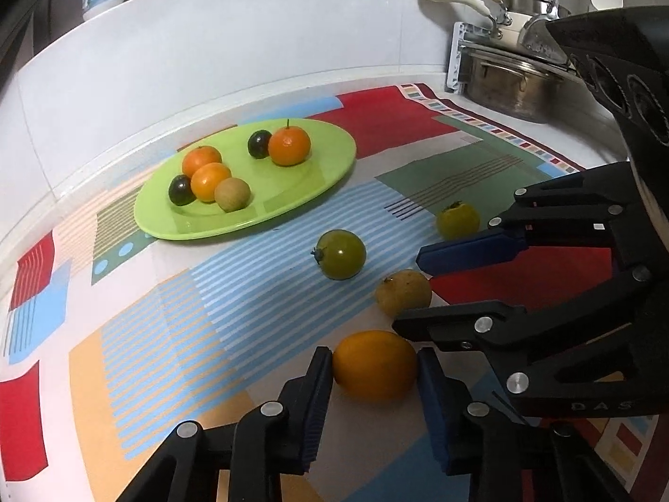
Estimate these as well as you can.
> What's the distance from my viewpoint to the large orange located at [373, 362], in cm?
10.6 centimeters
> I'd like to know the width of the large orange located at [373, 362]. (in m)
0.033 meters
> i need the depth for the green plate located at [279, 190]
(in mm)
221 millimeters
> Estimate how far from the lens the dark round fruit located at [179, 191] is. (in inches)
7.8 inches
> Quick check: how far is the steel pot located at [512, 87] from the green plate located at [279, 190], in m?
0.457 meters
